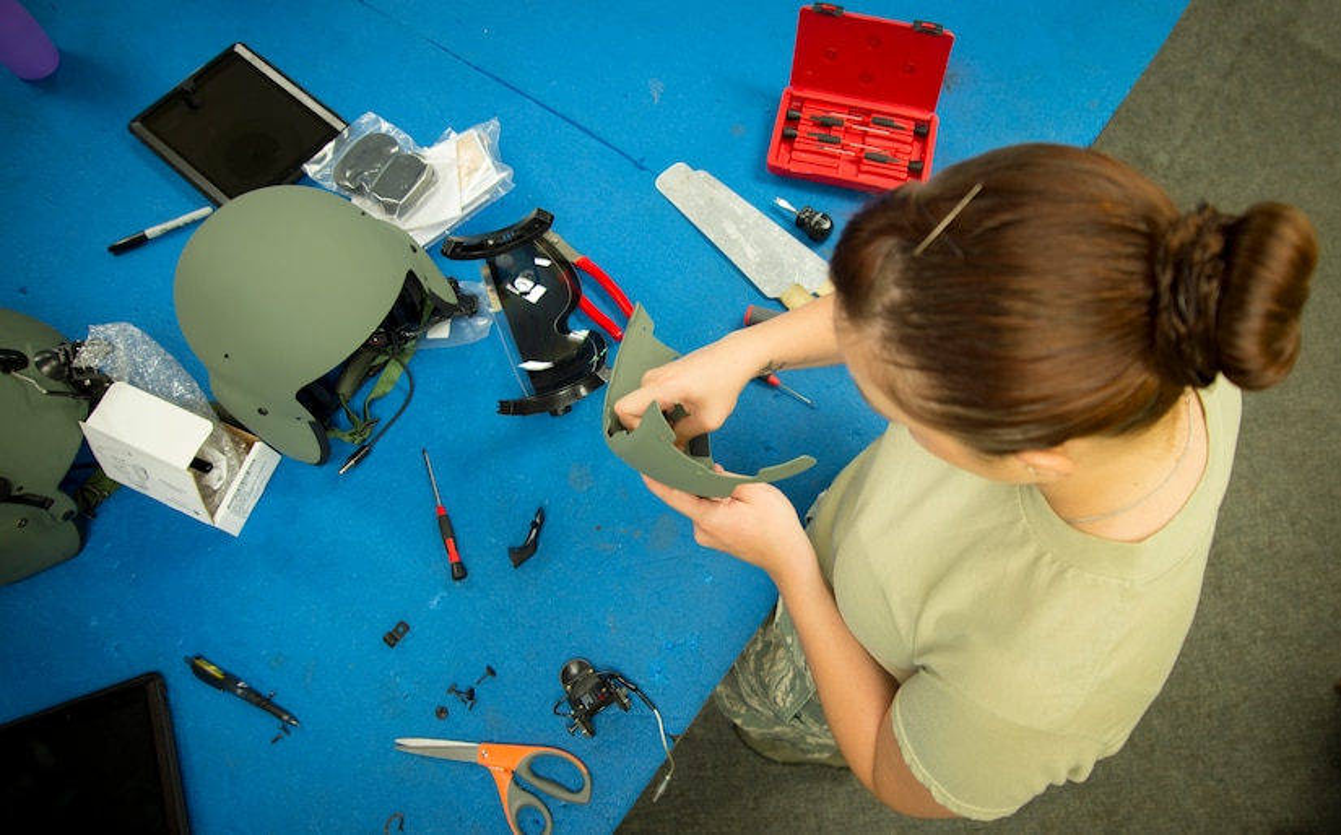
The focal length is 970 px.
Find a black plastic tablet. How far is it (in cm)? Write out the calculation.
Location: (236, 125)
Opposite edges: (130, 129), (343, 122)
Size in the image = sqrt((343 - 130)^2 + (129 - 122)^2) = 213 px
Real size ≈ 26.3 cm
Depth = focal length * real size / size in the image = 970 * 26.3 / 213 = 119.8 cm
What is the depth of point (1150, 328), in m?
0.59
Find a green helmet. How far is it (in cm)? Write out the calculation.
Location: (298, 306)
Opposite edges: (213, 393), (379, 221)
Size in the image = sqrt((379 - 213)^2 + (393 - 221)^2) = 239 px
Real size ≈ 24.8 cm
Depth = focal length * real size / size in the image = 970 * 24.8 / 239 = 100.7 cm
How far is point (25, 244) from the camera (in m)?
1.17
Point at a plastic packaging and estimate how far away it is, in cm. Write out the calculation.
Location: (413, 174)
Opposite edges: (306, 164), (511, 184)
Size in the image = sqrt((511 - 306)^2 + (184 - 164)^2) = 206 px
Real size ≈ 24.9 cm
Depth = focal length * real size / size in the image = 970 * 24.9 / 206 = 117.2 cm
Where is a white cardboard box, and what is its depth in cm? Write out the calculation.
Location: (168, 455)
Opposite edges: (91, 415), (257, 499)
Size in the image = sqrt((257 - 91)^2 + (499 - 415)^2) = 186 px
Real size ≈ 19.8 cm
Depth = focal length * real size / size in the image = 970 * 19.8 / 186 = 103.3 cm
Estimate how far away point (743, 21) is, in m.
1.26
